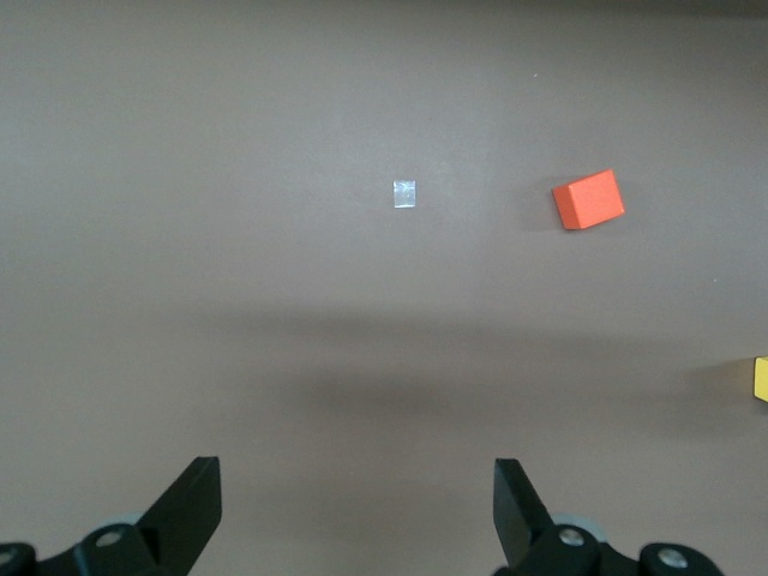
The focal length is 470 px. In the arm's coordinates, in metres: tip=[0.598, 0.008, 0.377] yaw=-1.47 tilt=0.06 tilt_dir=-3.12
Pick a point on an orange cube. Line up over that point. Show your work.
Orange cube: pixel (588, 201)
Spot straight below the gripper: (380, 296)
Error right in the image ~ 0.220 m
Error up in the image ~ 0.104 m
Image right, in the arm's axes = (cos(yaw), sin(yaw)) = (cos(-1.47), sin(-1.47)) = (0.101, -0.995)
Image up, in the arm's axes = (-sin(yaw), cos(yaw)) = (0.995, 0.101)
Move = error right * image right + error up * image up = 0.220 * (0.101, -0.995) + 0.104 * (0.995, 0.101) = (0.126, -0.208) m
New position = tip + move = (0.598, 0.008) + (0.126, -0.208) = (0.724, -0.200) m
Length of the move = sqrt(0.126**2 + (-0.208)**2) = 0.243 m
Lined up before moving (within 0.02 m)? 0.243 >= 0.02, so no
